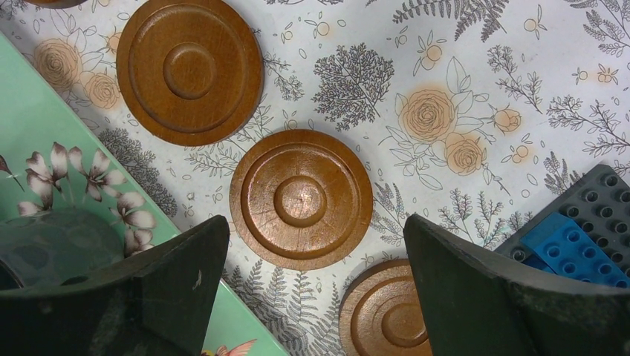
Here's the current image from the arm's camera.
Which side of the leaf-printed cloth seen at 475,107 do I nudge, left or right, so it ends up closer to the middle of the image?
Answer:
right
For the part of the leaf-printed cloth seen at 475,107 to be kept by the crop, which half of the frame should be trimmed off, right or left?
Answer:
left
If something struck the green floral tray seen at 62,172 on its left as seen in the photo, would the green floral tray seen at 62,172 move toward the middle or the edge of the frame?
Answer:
the middle
